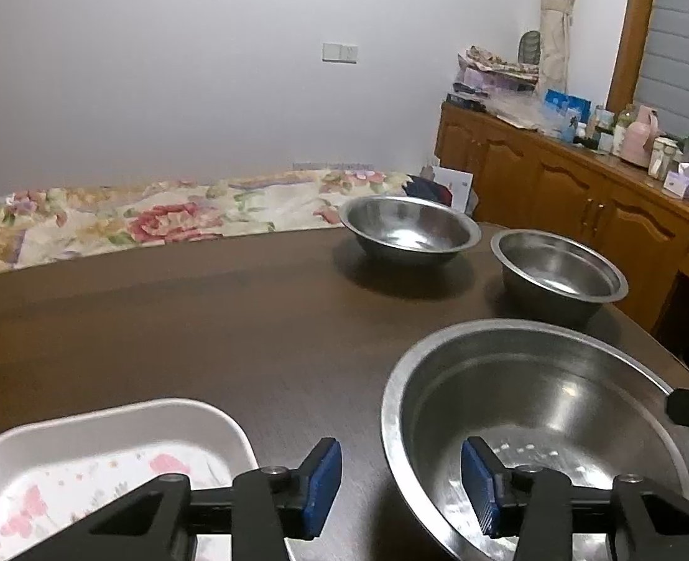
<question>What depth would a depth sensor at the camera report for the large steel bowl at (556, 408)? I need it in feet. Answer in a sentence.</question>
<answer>The camera is 0.8 feet from the large steel bowl at (556, 408).</answer>
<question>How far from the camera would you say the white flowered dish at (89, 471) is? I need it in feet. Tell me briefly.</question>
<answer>0.6 feet.</answer>
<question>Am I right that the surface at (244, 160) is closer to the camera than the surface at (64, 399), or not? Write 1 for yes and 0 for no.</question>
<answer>0</answer>
